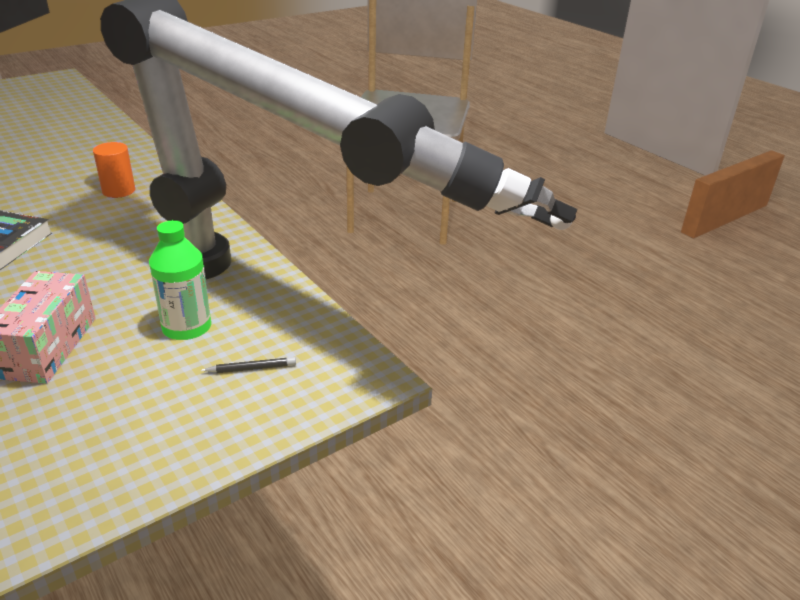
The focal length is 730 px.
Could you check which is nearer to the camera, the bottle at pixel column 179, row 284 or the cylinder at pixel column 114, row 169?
Measured from the camera, the closer of the bottle at pixel column 179, row 284 and the cylinder at pixel column 114, row 169 is the bottle.
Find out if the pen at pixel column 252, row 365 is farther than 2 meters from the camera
Nope.
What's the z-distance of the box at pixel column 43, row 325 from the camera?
The distance between the lens and the box at pixel column 43, row 325 is 0.82 meters.
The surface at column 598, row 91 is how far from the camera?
The surface at column 598, row 91 has a depth from the camera of 4.50 meters.
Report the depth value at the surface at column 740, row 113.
Measured from the camera, the surface at column 740, row 113 is 4.26 meters away.
